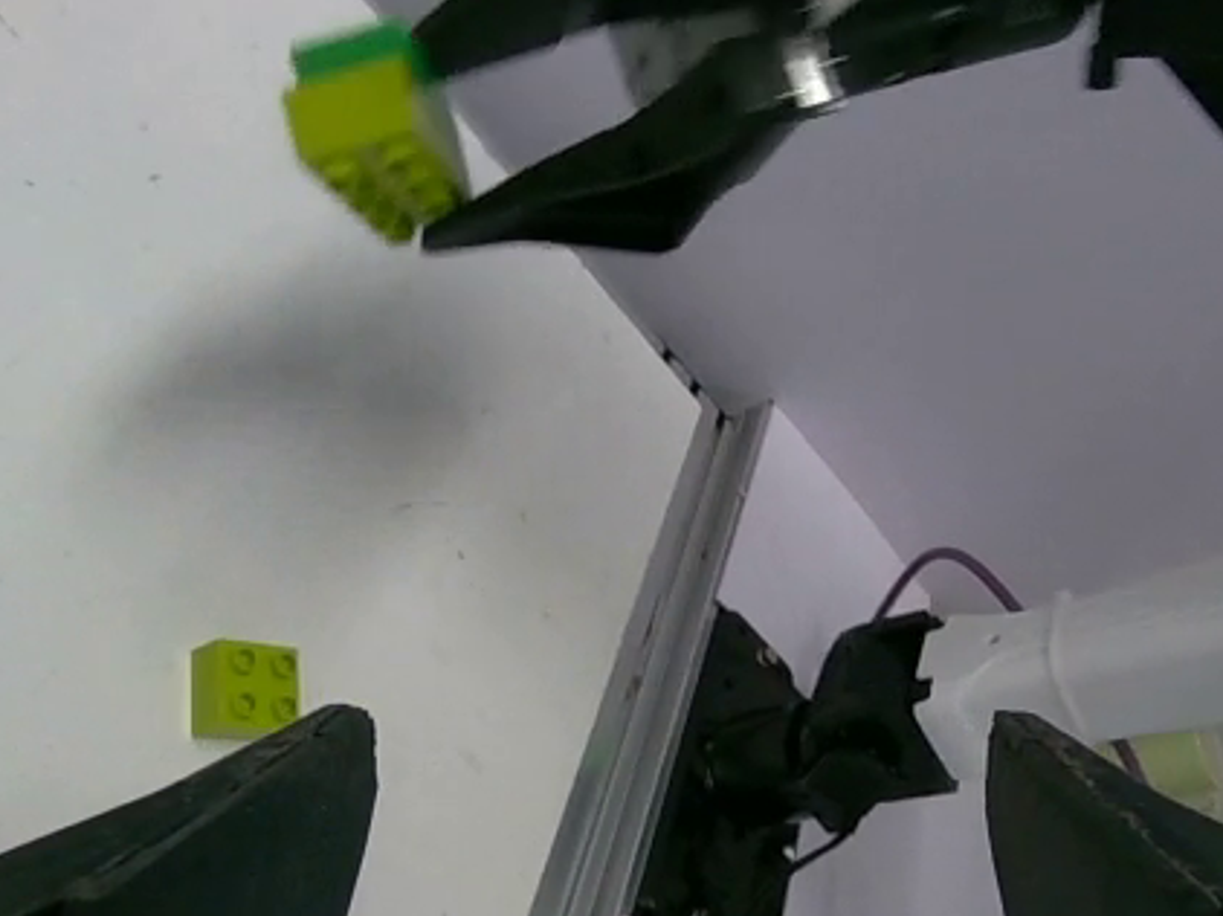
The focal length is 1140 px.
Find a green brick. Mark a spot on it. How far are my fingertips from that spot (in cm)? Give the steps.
Where the fingertips would meet: pixel (673, 733), depth ≈ 14.9 cm
Green brick: pixel (244, 682), depth ≈ 40.0 cm
Ahead = object depth − fingertip depth = 40.0 − 14.9 = 25.1 cm
Right of the fingertips ≈ -16.0 cm
Down from the fingertips ≈ 1.1 cm
Distance = √(ahead² + right² + down²) = √(25.1² + (-16.0)² + 1.1²) = 29.8 cm
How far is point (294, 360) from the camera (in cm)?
47.8
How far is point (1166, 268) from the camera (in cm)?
67.0
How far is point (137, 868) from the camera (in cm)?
9.1
